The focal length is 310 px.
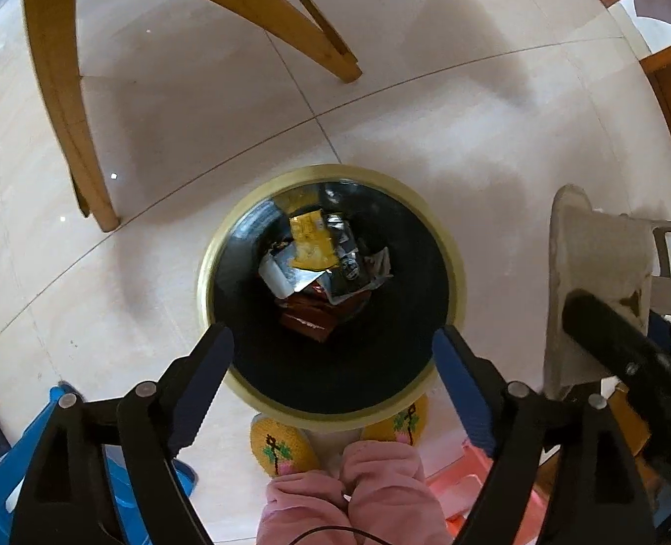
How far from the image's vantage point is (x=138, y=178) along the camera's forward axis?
494 mm

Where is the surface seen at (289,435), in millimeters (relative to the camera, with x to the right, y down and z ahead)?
(-89, 321, 531)

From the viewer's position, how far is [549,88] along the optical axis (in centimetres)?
59.7

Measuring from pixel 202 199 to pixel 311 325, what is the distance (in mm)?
306

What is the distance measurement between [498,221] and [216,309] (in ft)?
1.963

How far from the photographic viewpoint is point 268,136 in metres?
0.523

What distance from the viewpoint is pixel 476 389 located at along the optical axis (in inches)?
3.23

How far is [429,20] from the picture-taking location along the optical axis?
0.533 meters

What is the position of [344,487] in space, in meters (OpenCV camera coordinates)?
(0.017, 0.413, 0.475)

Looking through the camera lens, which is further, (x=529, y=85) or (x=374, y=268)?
(x=529, y=85)

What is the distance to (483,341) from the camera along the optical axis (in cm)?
63.0

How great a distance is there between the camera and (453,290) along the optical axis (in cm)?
28.2

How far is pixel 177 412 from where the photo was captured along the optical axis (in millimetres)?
73

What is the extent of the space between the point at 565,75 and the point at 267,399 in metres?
1.140

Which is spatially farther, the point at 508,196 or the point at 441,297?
the point at 508,196

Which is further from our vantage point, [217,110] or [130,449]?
[217,110]

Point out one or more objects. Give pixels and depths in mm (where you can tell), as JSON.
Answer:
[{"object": "floor", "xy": [441, 105], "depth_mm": 559}, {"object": "bin stand wooden chair legs", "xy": [65, 95]}]

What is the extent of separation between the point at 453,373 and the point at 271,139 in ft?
1.758
